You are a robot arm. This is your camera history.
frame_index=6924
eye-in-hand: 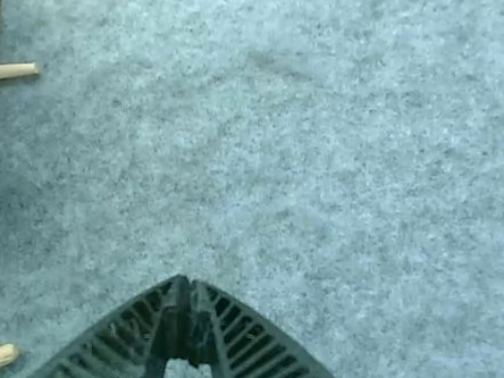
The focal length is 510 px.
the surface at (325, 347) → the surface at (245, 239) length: 42 millimetres
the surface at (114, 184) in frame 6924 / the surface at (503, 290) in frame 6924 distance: 130 millimetres
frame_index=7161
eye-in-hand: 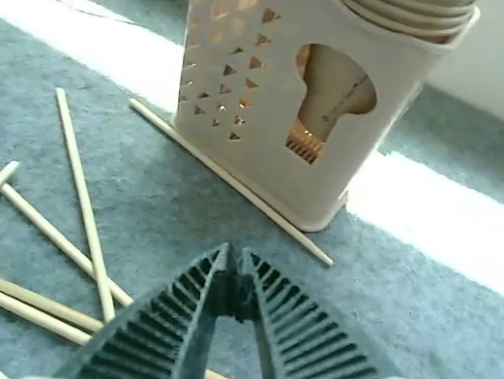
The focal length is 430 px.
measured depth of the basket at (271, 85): 249 millimetres
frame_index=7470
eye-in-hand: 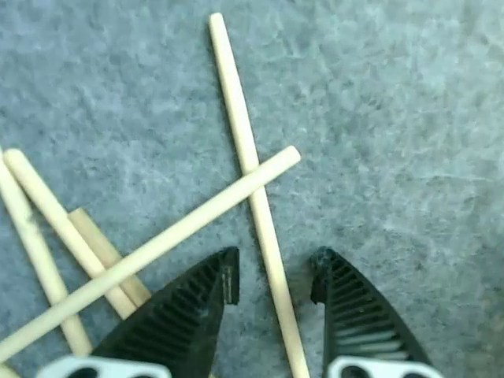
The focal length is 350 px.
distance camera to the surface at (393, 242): 123 millimetres
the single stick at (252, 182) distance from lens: 111 millimetres
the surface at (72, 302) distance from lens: 110 millimetres
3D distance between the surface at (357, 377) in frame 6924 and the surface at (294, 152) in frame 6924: 75 millimetres
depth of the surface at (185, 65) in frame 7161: 280 millimetres
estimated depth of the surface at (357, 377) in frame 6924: 152 millimetres
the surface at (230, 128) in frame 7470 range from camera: 112 millimetres
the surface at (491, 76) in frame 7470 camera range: 114 millimetres
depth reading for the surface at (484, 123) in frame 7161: 445 millimetres
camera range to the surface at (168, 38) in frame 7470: 106 millimetres
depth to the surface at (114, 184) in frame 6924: 176 millimetres
